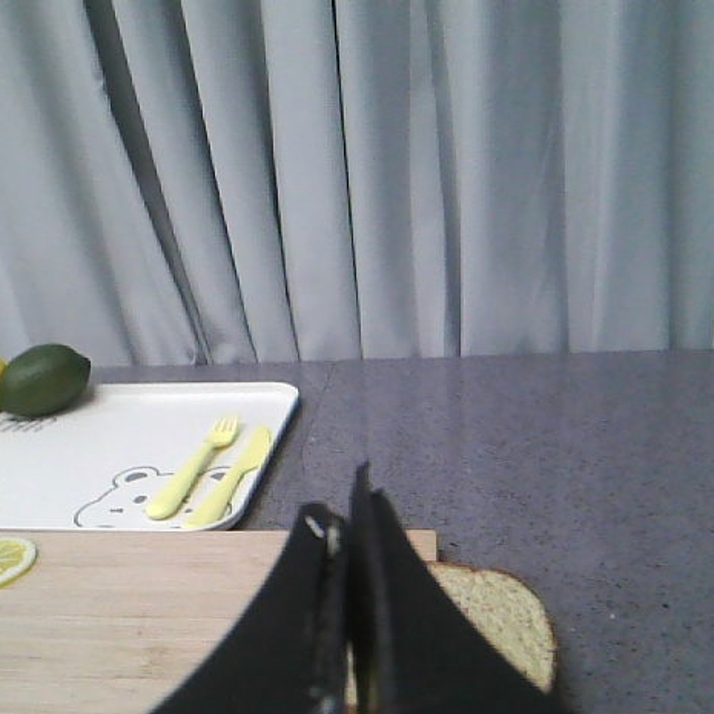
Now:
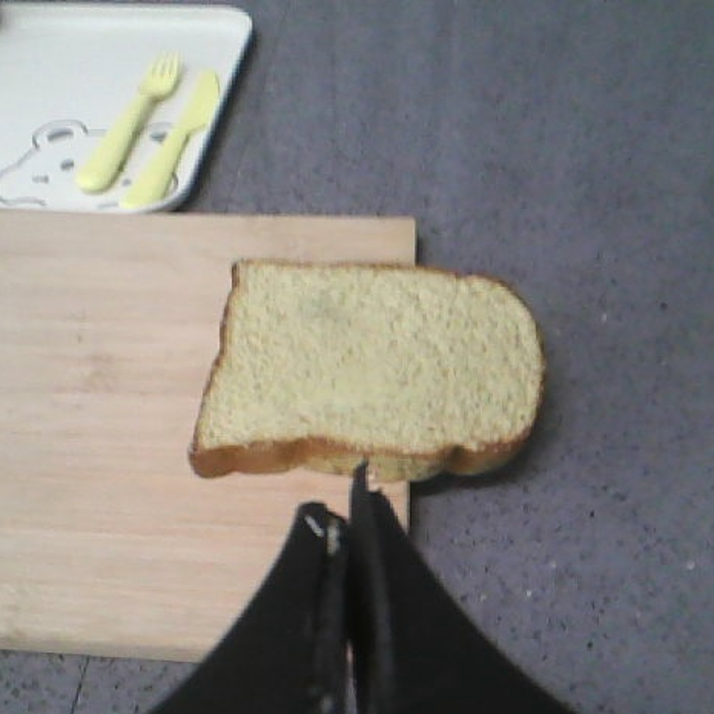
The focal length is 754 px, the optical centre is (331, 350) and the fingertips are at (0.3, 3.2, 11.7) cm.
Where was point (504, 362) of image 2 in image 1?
[519, 641]
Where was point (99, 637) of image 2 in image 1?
out of view
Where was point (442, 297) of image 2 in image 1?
[461, 587]
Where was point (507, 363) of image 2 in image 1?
[521, 642]
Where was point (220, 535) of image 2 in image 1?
out of view
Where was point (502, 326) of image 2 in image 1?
[515, 611]
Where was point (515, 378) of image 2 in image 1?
[529, 655]
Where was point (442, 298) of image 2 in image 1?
[461, 588]
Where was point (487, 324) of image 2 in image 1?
[501, 609]
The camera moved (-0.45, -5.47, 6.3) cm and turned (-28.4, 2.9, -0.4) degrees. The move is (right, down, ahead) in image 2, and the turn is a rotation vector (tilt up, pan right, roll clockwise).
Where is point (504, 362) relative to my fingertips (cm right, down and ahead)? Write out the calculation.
Same point in image 1: (519, 641)
Lens distortion: small
Without the rotation = (519, 641) rotated by (28.4, -2.9, 0.4) degrees = (468, 254)
Disparity in y = 254 − 362 = -108 px
Pixels from centre = 254 − 350 = -96 px
Depth = (focal length × move down − pixels from centre × move ahead) / disparity = (754 × (-5.47) − (-96) × 6.3) / (-108) = (-4124.38 − (-604.8)) / (-108) = -3519.58 / (-108) = 32.6 cm
Right of the camera = (x − centre x) × depth / focal length = (504 − 331) × 32.6 / 754 = 7.5 cm
Down from the camera = (y − centre y) × depth / focal length = (362 − 350) × 32.6 / 754 = 0.5 cm
From the fingertips = (right, down, depth) − fingertips = (7.5, 0.5, 32.6) − (0.3, 3.2, 11.7) = (7.2, -2.7, 20.9) cm
If I closed now, would that point be between the fingertips? no
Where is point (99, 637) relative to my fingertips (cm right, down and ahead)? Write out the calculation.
Same point in image 1: out of view, so can't triangulate
Depth ≈ 26.7 cm
Right of the camera = (x − centre x) × depth / focal length = (99 − 331) × 26.7 / 754 = -8.2 cm
Down from the camera = (y − centre y) × depth / focal length = (637 − 350) × 26.7 / 754 = 10.2 cm
From the fingertips = (right, down, depth) − fingertips = (-8.2, 10.2, 26.7) − (0.3, 3.2, 11.7) = (-8.5, 7.0, 15.0) cm
If I closed now, would that point be between the fingertips? no
